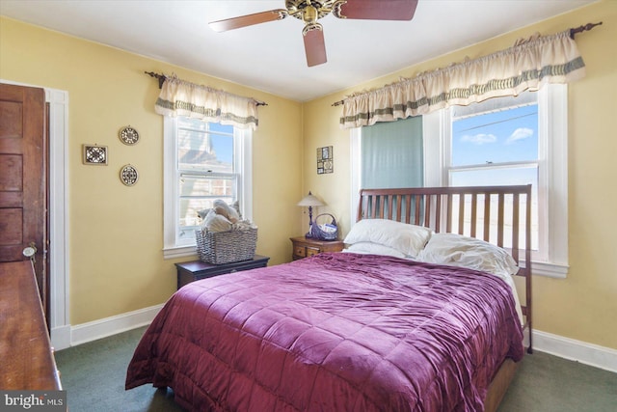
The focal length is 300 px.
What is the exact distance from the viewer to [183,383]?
1.61m

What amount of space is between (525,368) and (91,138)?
3953 mm

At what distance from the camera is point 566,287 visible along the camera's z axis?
2.32 meters

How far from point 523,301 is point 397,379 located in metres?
2.20

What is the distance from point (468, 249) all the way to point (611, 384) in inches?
46.9

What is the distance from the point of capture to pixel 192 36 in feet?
8.33

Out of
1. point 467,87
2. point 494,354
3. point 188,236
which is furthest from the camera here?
point 188,236

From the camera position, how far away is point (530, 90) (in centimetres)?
235

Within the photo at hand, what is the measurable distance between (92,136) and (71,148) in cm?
19

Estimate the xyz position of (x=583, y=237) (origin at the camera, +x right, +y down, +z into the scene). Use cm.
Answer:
(205, 24, 223)

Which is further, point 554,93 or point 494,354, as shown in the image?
point 554,93

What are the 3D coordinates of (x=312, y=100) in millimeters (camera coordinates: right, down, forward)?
(61, -1478, 4211)

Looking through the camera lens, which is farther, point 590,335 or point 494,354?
point 590,335

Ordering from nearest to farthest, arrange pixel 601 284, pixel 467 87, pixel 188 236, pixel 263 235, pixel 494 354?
pixel 494 354, pixel 601 284, pixel 467 87, pixel 188 236, pixel 263 235

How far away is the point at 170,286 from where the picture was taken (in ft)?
10.3

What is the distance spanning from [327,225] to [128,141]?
2335 millimetres

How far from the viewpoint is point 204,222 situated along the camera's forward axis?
10.0 feet

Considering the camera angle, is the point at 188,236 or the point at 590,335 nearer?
the point at 590,335

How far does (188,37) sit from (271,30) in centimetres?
73

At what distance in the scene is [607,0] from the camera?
2.11 m

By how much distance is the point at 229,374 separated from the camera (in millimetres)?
1345

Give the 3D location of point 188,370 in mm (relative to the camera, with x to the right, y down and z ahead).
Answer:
(-635, 873, 1585)

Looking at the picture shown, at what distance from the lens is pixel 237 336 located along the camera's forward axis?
4.45 feet
